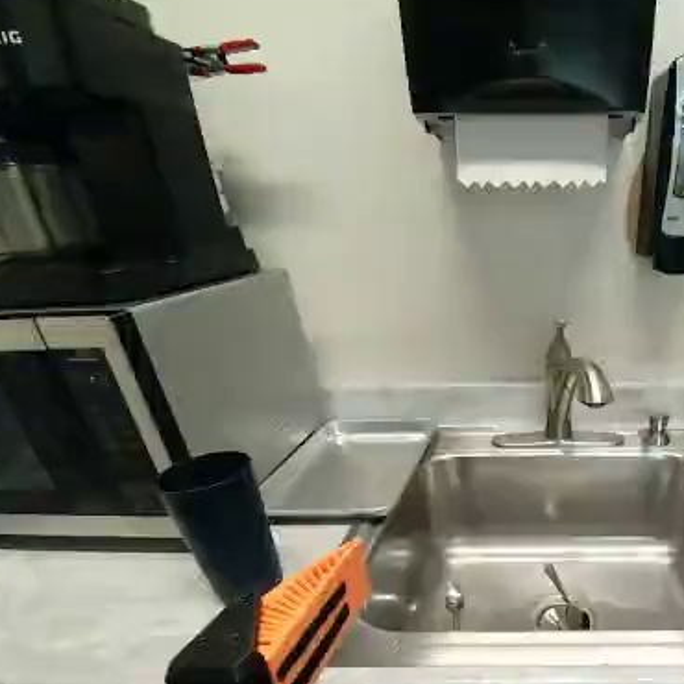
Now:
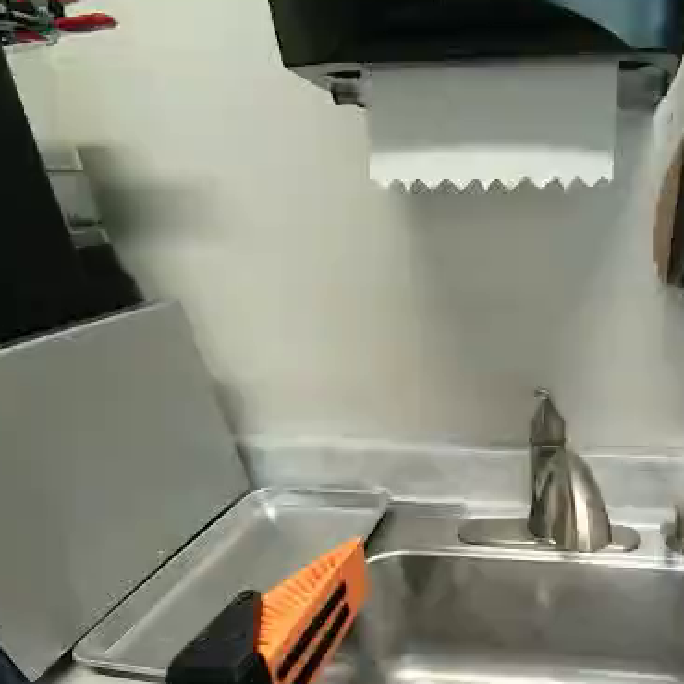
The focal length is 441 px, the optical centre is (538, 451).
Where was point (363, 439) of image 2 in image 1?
[411, 379]
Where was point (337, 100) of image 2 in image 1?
[429, 131]
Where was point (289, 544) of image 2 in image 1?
[366, 453]
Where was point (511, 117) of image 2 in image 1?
[546, 145]
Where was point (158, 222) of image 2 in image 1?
[268, 211]
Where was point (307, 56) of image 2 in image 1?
[431, 108]
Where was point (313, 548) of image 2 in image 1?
[385, 454]
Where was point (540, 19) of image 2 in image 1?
[567, 93]
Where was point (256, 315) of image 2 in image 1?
[333, 283]
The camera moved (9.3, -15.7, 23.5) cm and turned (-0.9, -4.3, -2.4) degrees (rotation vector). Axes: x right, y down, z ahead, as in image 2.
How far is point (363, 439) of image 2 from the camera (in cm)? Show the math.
Match in image 1: (411, 379)
Lens distortion: small
With the camera's turn undone = (411, 379) rotated by (0.9, 4.3, 2.4) degrees = (449, 369)
Shift in x = 449 - 363 = 86 px
Pixels from centre = 449 - 538 = -89 px
Depth = (focal length × move right - pixels from centre × move ahead) / shift = (441 × 9.3 - (-89) × 23.5) / 86 = (4101.3 - (-2091.5)) / 86 = 6192.8 / 86 = 72.0 cm
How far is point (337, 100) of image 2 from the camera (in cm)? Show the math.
Match in image 1: (429, 131)
Lens distortion: small
With the camera's turn undone = (429, 131) rotated by (0.9, 4.3, 2.4) degrees = (476, 121)
Shift in x = 476 - 337 = 139 px
Pixels from centre = 476 - 538 = -62 px
Depth = (focal length × move right - pixels from centre × move ahead) / shift = (441 × 9.3 - (-62) × 23.5) / 139 = (4101.3 - (-1457)) / 139 = 5558.3 / 139 = 40.0 cm
